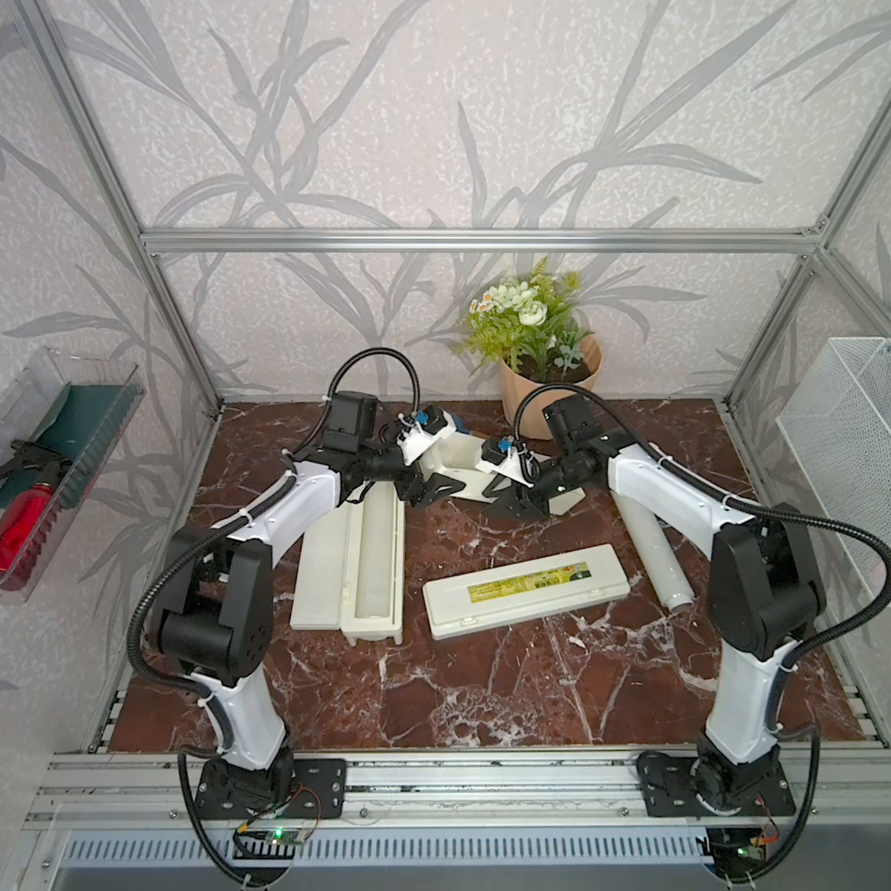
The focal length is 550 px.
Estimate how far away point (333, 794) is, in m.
0.741
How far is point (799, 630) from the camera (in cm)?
54.3
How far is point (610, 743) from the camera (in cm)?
79.1
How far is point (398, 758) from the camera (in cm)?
77.8
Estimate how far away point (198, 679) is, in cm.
52.3
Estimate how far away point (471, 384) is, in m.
1.249
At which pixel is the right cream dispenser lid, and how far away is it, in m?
(549, 585), 0.914 m
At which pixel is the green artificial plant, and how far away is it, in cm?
(537, 321), 93.7 cm
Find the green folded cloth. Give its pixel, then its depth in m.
(105, 408), 0.714 m
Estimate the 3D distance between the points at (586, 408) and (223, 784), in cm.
67.9
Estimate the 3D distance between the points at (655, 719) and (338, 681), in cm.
48.2
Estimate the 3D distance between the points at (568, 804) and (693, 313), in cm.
90.7
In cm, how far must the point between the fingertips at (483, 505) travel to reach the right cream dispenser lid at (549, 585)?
18.2
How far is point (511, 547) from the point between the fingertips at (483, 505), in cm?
15.9
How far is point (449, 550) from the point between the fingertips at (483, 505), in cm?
16.0
